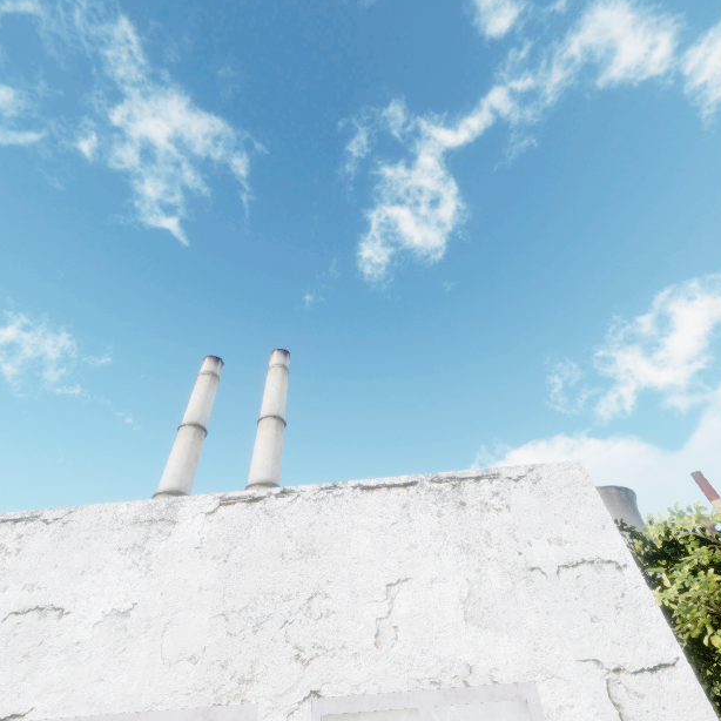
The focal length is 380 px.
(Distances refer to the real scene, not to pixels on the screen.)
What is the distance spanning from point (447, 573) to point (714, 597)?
18.2 ft

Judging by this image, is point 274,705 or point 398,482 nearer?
point 274,705

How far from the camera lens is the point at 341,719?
17.4 metres

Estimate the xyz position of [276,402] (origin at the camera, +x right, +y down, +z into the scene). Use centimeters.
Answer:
(-744, 398, 3305)

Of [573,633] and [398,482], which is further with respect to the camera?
[398,482]

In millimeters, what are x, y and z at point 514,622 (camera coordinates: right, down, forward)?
(2021, 3485, 4883)

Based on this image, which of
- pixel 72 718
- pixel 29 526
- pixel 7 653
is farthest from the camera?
pixel 29 526

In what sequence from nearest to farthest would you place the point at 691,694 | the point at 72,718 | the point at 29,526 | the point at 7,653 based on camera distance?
1. the point at 691,694
2. the point at 72,718
3. the point at 7,653
4. the point at 29,526

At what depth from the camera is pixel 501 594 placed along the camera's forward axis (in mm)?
5117

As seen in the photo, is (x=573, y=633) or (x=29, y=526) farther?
(x=29, y=526)

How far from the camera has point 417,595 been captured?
518cm

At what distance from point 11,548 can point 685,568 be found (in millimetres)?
13105

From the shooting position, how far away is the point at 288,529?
5.98 meters

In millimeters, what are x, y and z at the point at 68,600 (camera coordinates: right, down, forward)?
(-4341, 3620, 5476)

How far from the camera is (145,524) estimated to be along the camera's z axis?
20.4ft

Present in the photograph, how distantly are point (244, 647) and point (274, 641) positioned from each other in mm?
393

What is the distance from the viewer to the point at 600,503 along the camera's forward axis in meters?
5.89

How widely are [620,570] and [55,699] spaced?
25.1 feet

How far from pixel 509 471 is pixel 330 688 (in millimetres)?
4040

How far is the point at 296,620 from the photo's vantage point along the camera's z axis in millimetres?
5081

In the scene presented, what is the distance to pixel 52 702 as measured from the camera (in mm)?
4650

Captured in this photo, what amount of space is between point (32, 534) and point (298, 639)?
4.96 m

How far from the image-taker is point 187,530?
20.0 ft
